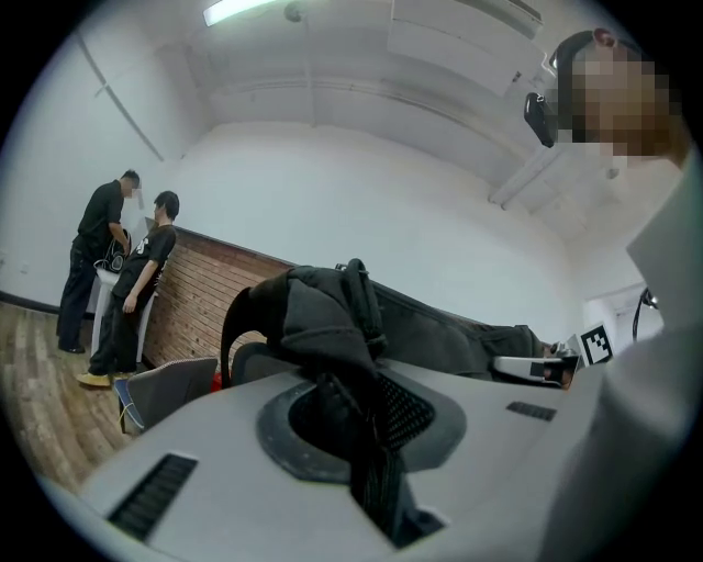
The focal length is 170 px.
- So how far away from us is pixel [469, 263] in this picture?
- 45.0 in
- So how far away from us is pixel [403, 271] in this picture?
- 42.5 in
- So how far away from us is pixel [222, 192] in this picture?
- 44.6 in
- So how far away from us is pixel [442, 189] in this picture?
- 51.1 in
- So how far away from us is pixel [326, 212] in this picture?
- 44.9 in
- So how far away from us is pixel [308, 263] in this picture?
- 40.9 in
